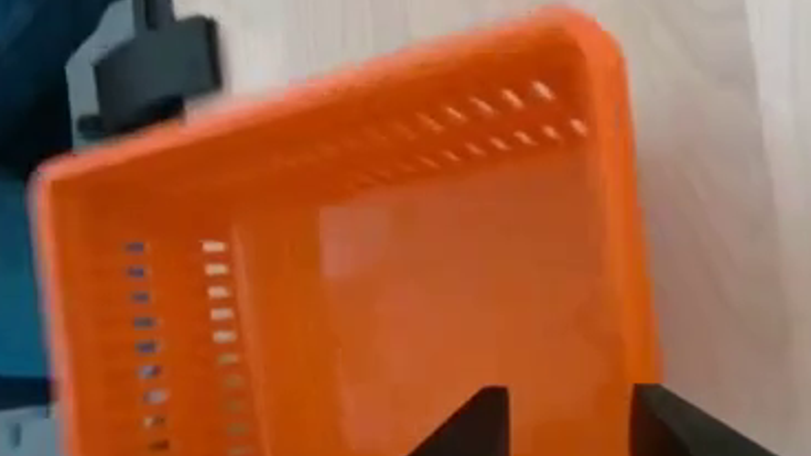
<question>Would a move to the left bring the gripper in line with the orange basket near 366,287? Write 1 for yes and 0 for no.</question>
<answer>1</answer>
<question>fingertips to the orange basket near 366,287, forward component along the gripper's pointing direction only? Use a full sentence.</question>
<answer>The forward distance from the fingertips along the tool axis to the orange basket near 366,287 is 4.4 inches.</answer>
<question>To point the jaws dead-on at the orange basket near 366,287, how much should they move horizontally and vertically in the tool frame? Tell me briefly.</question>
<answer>Go 2.0 inches to the left and 0.8 inches down.</answer>
